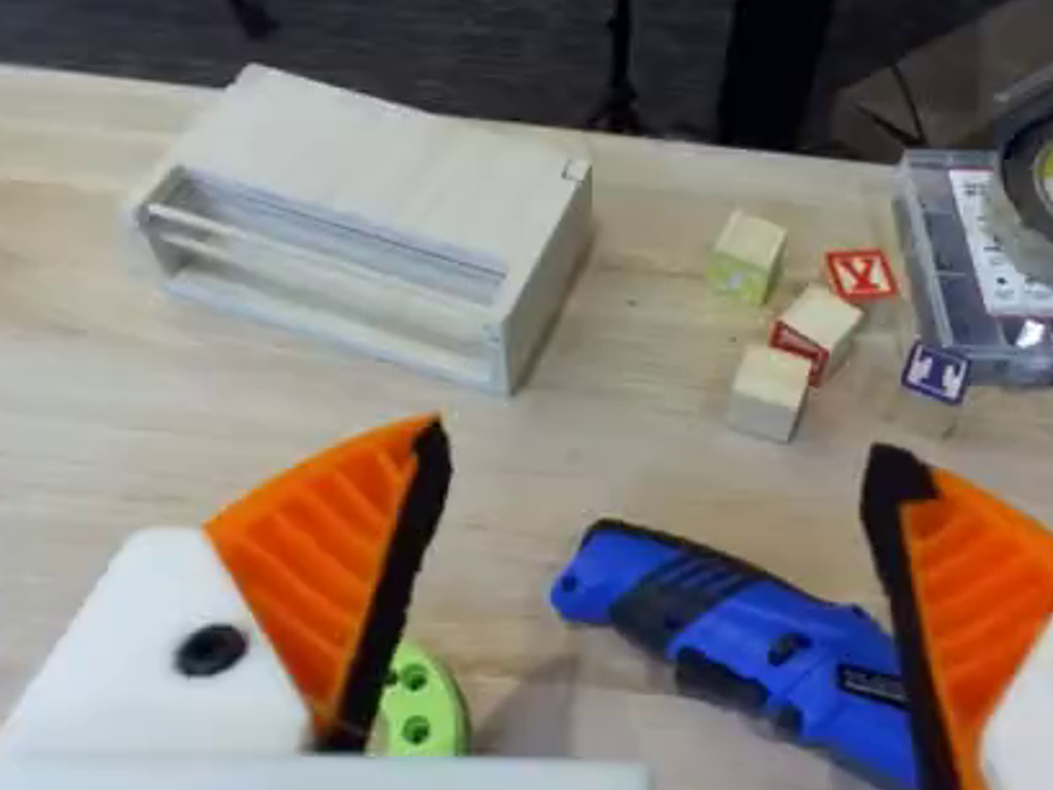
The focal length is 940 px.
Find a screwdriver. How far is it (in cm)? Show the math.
Pixel: (753, 644)
Opposite edges: (732, 709), (792, 586)
Apparent span = sqrt((792 - 732)^2 + (709 - 586)^2) = 137 px
True span: about 5.2 cm
Depth = focal length * true span / apparent span = 940 * 5.2 / 137 = 35.7 cm
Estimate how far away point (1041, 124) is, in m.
0.473
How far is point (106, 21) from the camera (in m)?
1.933
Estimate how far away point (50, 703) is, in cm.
12.6
